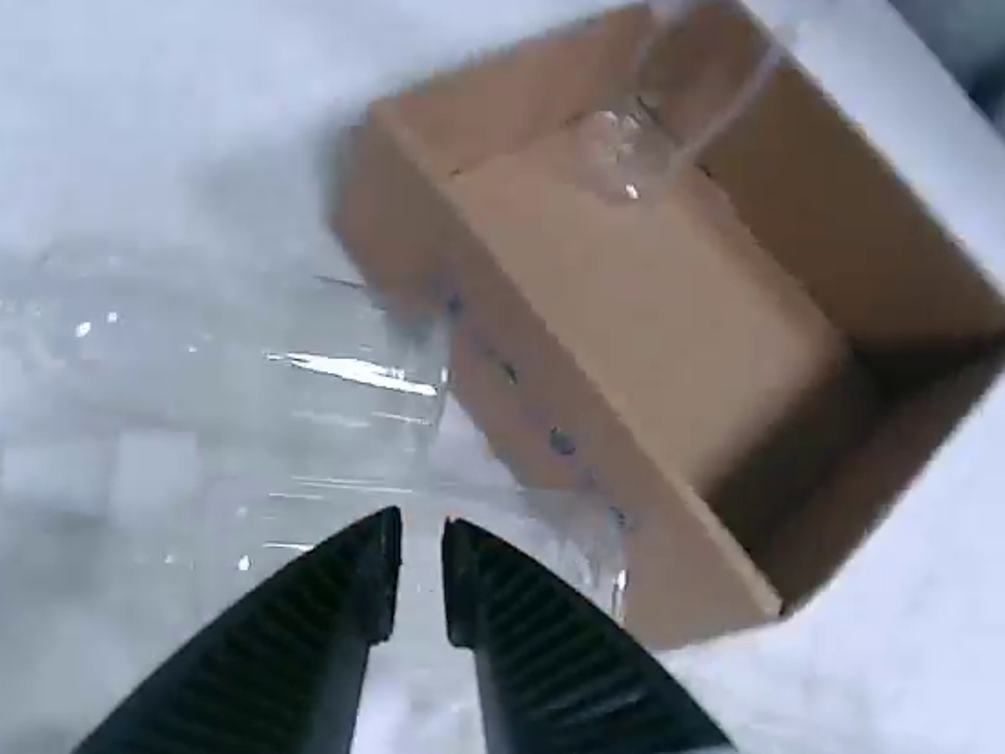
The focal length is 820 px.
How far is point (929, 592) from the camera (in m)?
0.296
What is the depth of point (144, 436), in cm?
22.0
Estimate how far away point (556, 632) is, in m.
0.106
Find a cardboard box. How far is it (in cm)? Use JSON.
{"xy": [896, 328], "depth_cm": 30.1}
